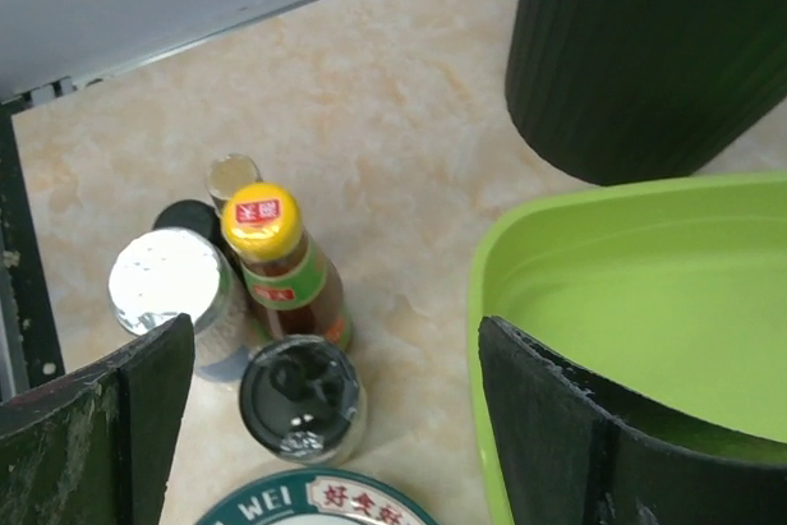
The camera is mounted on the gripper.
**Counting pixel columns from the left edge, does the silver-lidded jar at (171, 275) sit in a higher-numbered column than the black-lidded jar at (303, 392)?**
No.

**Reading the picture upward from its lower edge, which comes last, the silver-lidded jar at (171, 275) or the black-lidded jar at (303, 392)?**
The silver-lidded jar.

